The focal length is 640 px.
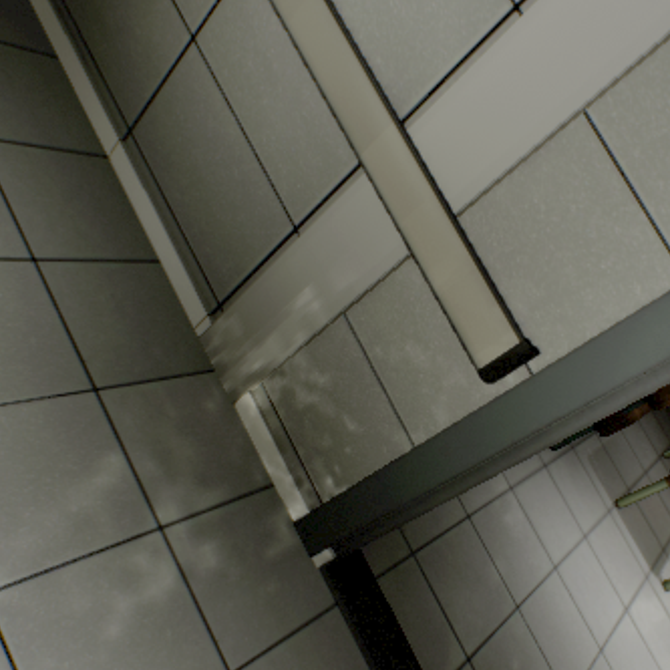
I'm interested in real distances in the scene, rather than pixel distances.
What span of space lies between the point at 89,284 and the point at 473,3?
5.18 ft

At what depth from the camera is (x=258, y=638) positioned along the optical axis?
2.08 m

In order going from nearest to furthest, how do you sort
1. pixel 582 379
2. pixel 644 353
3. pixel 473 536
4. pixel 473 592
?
pixel 644 353 → pixel 582 379 → pixel 473 592 → pixel 473 536

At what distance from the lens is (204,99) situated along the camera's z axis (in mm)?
2525

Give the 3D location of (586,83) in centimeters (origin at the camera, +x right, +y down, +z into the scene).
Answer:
(64, -62, 158)

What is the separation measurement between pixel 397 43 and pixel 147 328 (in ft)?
4.33

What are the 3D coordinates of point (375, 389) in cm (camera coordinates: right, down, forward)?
(15, 19, 214)

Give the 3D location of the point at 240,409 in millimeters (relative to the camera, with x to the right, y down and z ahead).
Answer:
(-341, 297, 2553)

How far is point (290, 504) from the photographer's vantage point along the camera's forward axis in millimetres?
2427

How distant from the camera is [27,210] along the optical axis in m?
2.49

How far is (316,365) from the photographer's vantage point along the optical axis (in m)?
2.30

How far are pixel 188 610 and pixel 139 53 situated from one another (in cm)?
205

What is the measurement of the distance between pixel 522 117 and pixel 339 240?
71cm

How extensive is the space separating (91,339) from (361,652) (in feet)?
4.75

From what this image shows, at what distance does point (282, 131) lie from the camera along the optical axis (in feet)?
7.52

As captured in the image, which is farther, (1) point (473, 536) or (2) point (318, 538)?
(1) point (473, 536)

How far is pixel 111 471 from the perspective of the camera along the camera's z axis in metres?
2.12

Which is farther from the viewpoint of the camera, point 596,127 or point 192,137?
point 192,137

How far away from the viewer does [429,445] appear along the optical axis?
6.52 feet

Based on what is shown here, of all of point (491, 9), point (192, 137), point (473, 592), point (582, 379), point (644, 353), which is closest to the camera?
point (644, 353)

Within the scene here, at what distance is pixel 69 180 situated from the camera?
2691 mm

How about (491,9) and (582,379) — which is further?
(491,9)

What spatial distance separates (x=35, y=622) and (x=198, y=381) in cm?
99
